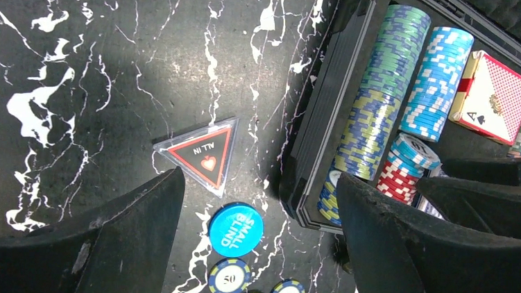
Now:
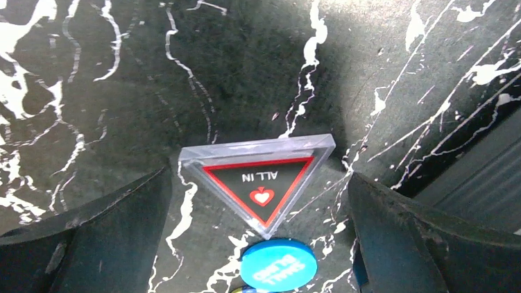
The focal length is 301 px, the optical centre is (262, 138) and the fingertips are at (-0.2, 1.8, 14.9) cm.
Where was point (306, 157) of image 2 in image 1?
[227, 128]
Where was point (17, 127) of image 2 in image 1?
[42, 155]
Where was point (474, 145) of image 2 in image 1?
[312, 106]
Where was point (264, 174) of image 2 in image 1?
[206, 146]
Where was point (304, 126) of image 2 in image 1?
[221, 114]
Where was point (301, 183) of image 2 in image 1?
[230, 148]
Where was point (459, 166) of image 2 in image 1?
[312, 120]
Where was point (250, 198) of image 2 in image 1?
[201, 166]
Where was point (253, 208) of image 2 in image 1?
[205, 174]
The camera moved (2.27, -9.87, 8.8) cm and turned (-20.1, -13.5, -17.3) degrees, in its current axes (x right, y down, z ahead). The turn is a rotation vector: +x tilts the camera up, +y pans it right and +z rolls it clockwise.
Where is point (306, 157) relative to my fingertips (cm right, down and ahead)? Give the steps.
Match in image 1: (227, 128)
Lens distortion: small
Corrected for the turn = (227, 128) rotated by (20.1, 13.5, 17.3) degrees = (320, 18)
Disparity in y = 18 - 157 = -139 px
Pixels from centre = 18 - 138 = -120 px
Depth = (focal length * move down - pixels from centre * move ahead) / disparity = (301 * (-9.87) - (-120) * 8.8) / (-139) = (-2970.87 - (-1056)) / (-139) = -1914.87 / (-139) = 13.8 cm
Right of the camera = (x - centre x) * depth / focal length = (306 - 262) * 13.8 / 301 = 2.0 cm
Down from the camera = (y - centre y) * depth / focal length = (157 - 138) * 13.8 / 301 = 0.9 cm
From the fingertips = (right, down, depth) - fingertips = (2.0, 0.9, 13.8) - (-0.2, 1.8, 14.9) = (2.2, -0.9, -1.1) cm
Would closing now pinch that exact spot? maybe
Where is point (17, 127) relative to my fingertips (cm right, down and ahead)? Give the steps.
Match in image 1: (42, 155)
Lens distortion: small
Corrected for the turn = (42, 155) rotated by (20.1, 13.5, 17.3) degrees = (144, -1)
Disparity in y = -1 - 127 = -128 px
Pixels from centre = -1 - 138 = -139 px
Depth = (focal length * move down - pixels from centre * move ahead) / disparity = (301 * (-9.87) - (-139) * 8.8) / (-128) = (-2970.87 - (-1223.2)) / (-128) = -1747.67 / (-128) = 13.7 cm
Right of the camera = (x - centre x) * depth / focal length = (17 - 262) * 13.7 / 301 = -11.2 cm
Down from the camera = (y - centre y) * depth / focal length = (127 - 138) * 13.7 / 301 = -0.5 cm
From the fingertips = (right, down, depth) - fingertips = (-11.2, -0.5, 13.7) - (-0.2, 1.8, 14.9) = (-11.0, -2.3, -1.2) cm
Would closing now pinch that exact spot? no
